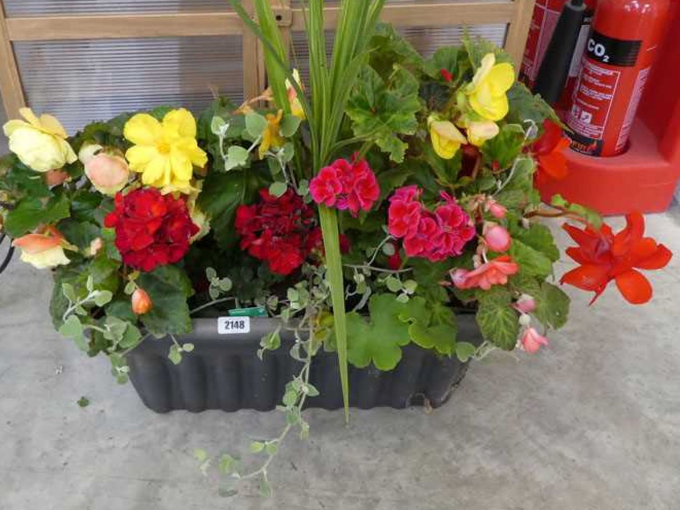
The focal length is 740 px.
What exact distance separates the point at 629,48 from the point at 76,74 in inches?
37.1

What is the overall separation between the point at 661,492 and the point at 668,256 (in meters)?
0.38

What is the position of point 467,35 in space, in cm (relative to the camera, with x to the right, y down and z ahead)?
(16, -27, 91)

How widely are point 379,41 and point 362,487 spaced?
0.61 meters

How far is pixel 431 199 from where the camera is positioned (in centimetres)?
92

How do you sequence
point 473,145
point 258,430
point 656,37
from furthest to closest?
1. point 656,37
2. point 258,430
3. point 473,145

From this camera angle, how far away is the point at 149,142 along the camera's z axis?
81 centimetres

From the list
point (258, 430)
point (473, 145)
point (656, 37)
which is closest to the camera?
point (473, 145)

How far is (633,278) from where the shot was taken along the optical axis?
2.94 ft

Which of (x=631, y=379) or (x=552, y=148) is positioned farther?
(x=631, y=379)

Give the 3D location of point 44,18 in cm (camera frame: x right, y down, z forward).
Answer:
(-43, -34, 103)

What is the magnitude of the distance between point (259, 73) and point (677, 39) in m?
0.81

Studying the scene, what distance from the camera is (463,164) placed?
3.15ft

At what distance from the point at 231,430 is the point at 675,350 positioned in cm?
74

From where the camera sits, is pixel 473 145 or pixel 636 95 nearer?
pixel 473 145

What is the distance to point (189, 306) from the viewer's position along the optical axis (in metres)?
0.97

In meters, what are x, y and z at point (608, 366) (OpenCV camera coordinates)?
(0.43, 0.18, 1.24)

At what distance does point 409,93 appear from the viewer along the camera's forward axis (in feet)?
2.73

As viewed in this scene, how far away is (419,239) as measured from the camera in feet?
2.65

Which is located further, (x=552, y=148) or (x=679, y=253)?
(x=679, y=253)

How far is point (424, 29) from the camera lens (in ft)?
3.87

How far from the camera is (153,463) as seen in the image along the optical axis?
105 centimetres

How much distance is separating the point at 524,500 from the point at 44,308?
2.72 ft
